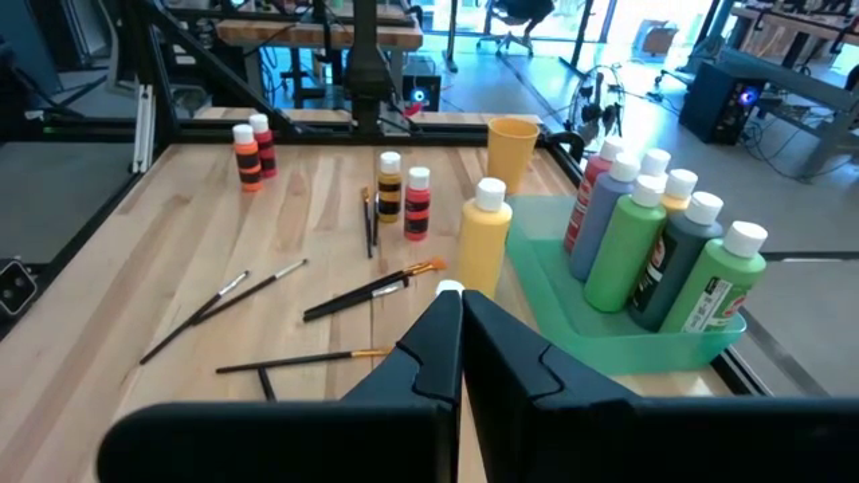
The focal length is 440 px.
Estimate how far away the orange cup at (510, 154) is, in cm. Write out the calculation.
Actual size ~ 6.9 cm
Edge pixels: (487, 150), (531, 158)
Apparent size = sqrt((531 - 487)**2 + (158 - 150)**2) = 45 px
Distance from the camera = focal length * actual size / apparent size = 440 * 6.9 / 45 = 67.5 cm
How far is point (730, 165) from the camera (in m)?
2.805
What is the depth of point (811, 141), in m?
3.115
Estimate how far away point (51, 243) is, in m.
0.615
